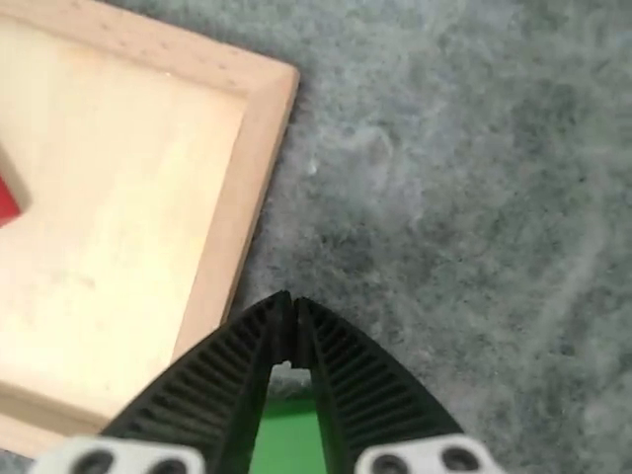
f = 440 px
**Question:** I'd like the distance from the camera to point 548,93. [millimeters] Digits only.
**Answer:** 111

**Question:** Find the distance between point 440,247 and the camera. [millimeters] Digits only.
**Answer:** 119

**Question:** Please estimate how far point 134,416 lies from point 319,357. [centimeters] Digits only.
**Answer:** 3.8

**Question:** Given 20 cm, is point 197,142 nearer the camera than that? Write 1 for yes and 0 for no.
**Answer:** 1

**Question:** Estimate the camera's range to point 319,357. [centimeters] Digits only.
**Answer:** 9.8

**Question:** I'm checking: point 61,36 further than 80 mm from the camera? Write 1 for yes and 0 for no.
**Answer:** 1

